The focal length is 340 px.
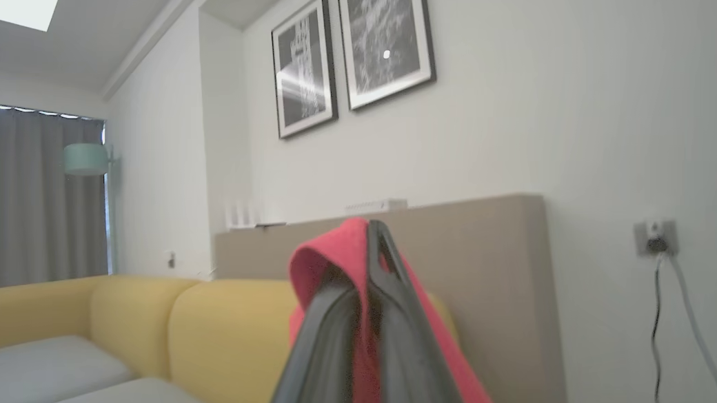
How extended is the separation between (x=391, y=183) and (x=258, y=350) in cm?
79.5

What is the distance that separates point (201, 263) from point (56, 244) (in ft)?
6.028

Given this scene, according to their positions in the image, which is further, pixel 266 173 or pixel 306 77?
pixel 266 173

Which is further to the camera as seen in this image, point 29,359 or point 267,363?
point 29,359

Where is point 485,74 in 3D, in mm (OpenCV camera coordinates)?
(449, -449, 1179)

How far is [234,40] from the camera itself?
2.077 m

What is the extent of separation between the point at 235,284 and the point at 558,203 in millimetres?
1138

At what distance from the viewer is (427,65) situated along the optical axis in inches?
50.85

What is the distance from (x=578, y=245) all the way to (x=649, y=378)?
0.394m

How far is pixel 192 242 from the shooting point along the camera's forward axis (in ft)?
6.173

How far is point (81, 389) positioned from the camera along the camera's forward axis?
46.87 inches

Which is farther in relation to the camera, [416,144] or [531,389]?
[416,144]

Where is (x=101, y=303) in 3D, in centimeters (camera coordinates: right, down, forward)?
(-150.8, 59.9, 194.4)

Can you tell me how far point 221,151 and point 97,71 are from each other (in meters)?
1.849

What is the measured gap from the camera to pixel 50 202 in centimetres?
269.5

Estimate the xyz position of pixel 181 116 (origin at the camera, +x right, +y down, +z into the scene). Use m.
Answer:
(-1.051, -0.505, 2.010)

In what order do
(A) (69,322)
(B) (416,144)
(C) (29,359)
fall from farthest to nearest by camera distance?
(A) (69,322) > (C) (29,359) > (B) (416,144)

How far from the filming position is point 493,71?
3.808 ft

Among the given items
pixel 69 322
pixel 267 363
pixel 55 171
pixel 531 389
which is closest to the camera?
pixel 531 389

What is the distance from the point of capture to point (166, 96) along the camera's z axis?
216.4 cm

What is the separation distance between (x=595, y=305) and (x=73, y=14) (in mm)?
3182

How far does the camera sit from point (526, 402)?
31.78 inches

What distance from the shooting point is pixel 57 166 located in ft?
9.101
